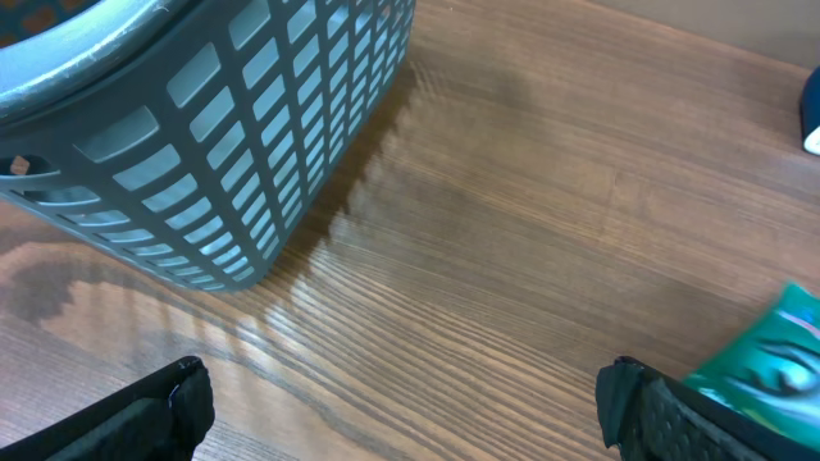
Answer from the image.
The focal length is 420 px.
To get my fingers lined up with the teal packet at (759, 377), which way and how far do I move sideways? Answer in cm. 30.2 to the right
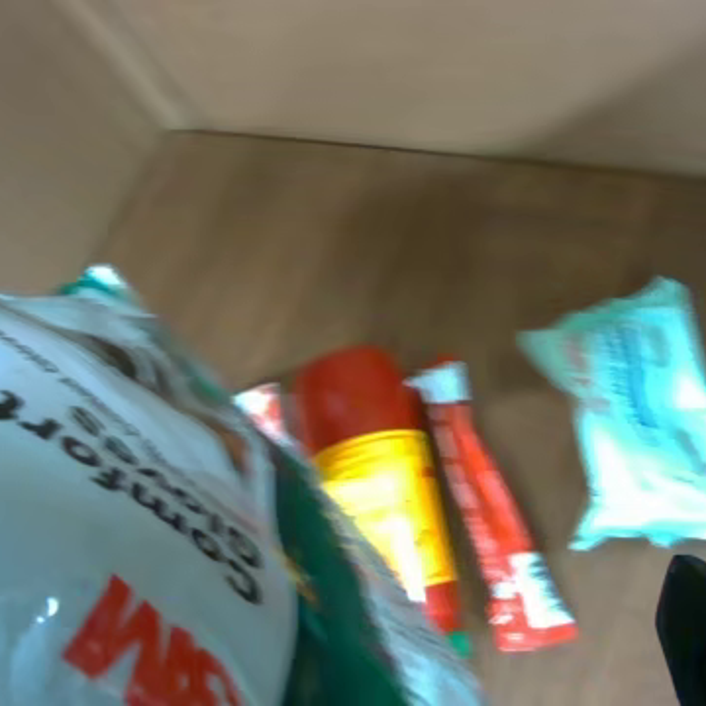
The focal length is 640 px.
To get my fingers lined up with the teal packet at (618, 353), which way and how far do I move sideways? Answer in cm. 12.3 to the right
